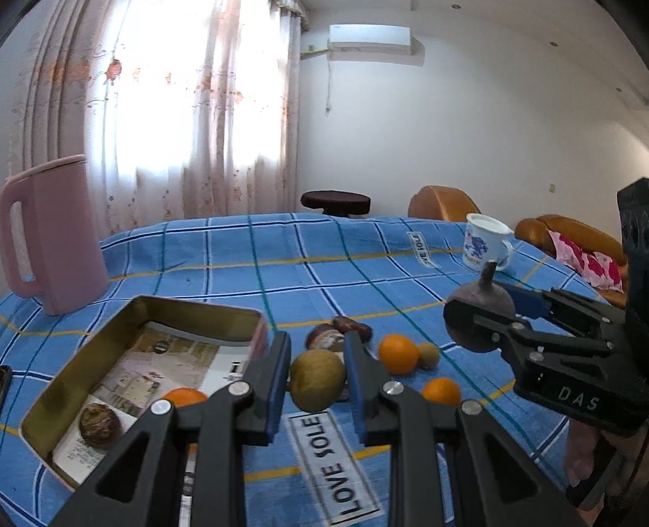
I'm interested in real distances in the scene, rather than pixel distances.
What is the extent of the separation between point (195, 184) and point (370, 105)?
187.6 cm

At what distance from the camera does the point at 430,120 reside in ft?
6.97

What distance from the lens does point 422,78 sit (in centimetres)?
196.1

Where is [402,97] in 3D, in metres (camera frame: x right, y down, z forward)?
(0.768, -1.628, 2.096)

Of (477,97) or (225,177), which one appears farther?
(477,97)

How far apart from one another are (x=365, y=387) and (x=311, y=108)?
2774 millimetres

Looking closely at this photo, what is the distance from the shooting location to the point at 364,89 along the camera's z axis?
2147mm

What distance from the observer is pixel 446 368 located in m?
0.22

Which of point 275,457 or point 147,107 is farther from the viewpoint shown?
point 147,107

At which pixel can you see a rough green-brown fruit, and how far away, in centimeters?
(318, 381), 9.9 centimeters

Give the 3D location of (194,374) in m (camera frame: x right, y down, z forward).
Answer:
(-0.114, 0.097, 0.194)

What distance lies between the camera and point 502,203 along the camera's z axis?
2.22 m

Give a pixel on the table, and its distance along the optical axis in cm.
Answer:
[282, 255], 42.1 cm

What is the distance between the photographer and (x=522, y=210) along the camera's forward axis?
7.141ft

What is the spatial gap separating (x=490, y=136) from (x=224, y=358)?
289.5cm

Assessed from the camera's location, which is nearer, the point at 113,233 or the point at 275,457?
the point at 275,457

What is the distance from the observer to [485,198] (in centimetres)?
225.4

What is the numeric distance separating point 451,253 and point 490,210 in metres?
2.36

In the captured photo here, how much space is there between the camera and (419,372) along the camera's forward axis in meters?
0.22
